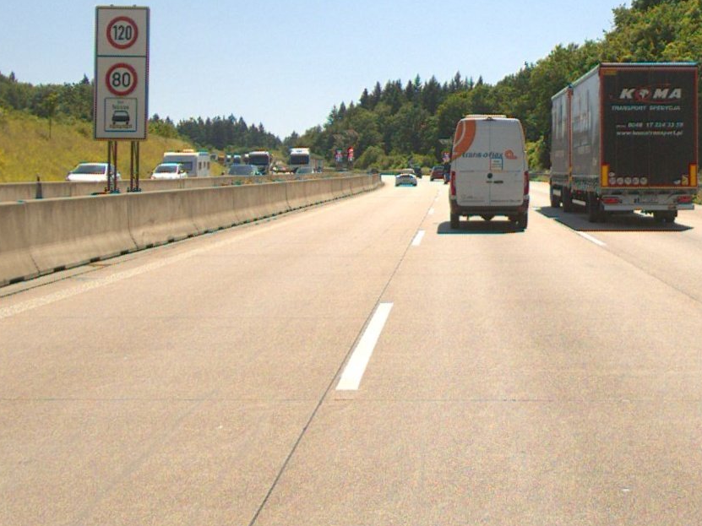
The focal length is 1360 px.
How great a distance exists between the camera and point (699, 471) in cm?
683

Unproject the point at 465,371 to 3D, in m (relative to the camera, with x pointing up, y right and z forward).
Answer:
(-0.79, 0.87, 10.37)

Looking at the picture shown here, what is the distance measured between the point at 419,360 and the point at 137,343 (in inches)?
109

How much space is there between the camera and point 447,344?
12.1 metres

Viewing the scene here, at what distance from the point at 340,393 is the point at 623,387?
79.2 inches

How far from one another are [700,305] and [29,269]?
9.24 meters

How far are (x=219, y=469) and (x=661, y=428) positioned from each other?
267cm

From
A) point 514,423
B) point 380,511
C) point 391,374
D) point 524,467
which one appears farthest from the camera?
point 391,374

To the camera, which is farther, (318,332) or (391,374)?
(318,332)

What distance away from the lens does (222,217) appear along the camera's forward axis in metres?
35.6

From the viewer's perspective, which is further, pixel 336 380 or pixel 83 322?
pixel 83 322

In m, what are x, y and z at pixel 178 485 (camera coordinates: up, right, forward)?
(-1.02, -0.82, 6.82)

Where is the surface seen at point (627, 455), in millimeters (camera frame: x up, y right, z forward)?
(-998, 1498, 7377)

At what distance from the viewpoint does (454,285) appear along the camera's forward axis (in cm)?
1806

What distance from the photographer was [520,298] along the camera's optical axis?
53.0 ft

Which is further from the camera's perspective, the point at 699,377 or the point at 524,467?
the point at 699,377

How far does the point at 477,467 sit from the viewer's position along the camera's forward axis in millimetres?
7056

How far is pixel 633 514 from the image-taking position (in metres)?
6.12

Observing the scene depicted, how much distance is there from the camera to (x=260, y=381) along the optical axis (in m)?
10.1

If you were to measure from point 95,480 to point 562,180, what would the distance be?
40107 millimetres

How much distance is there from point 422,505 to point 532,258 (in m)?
16.9

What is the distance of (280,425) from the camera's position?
8364 millimetres

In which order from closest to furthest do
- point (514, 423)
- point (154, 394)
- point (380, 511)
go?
point (380, 511) → point (514, 423) → point (154, 394)
